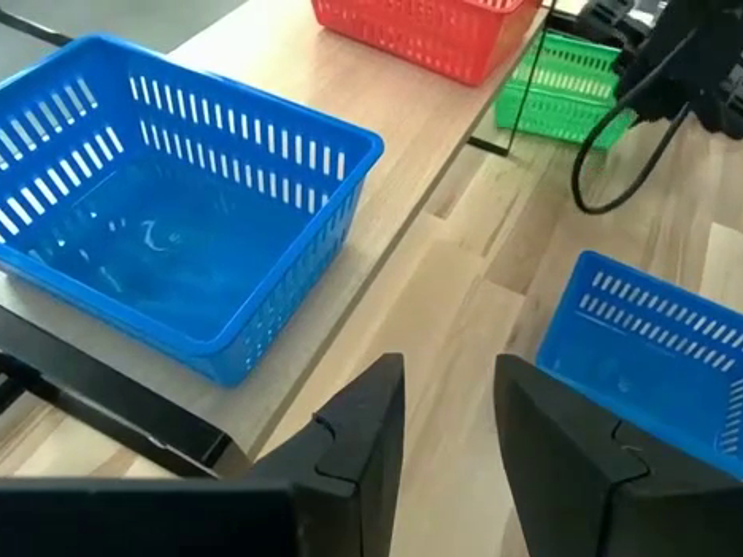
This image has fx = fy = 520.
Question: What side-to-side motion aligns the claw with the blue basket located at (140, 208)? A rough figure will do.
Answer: 6 in to the left

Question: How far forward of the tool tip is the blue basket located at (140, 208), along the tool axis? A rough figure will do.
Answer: 6 in

